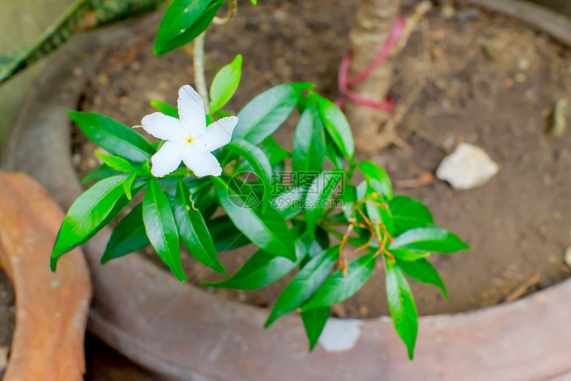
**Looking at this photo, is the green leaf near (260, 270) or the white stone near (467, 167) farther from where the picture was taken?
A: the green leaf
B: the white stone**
B

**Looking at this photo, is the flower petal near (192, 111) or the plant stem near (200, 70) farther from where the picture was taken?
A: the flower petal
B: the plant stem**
B

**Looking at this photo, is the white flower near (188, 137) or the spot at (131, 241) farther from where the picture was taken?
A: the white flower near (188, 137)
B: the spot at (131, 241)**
B

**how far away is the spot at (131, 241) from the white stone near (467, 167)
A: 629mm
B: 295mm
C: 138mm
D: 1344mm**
B

